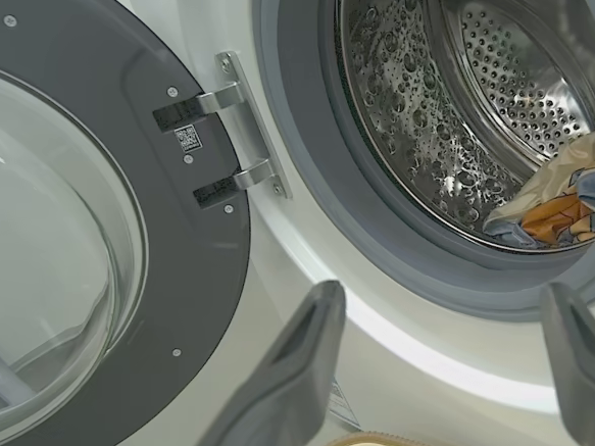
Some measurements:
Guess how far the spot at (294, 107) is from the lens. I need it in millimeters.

Approx. 412 mm

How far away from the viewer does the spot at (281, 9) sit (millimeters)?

Approx. 360 mm

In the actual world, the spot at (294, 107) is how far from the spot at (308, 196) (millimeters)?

Approx. 82 mm

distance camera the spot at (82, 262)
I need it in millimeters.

Approx. 425 mm

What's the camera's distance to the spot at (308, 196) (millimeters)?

Approx. 458 mm

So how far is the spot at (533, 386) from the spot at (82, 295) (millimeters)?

Approx. 357 mm

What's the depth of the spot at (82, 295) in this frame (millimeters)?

Approx. 433 mm

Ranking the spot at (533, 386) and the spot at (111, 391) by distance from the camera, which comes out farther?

The spot at (111, 391)

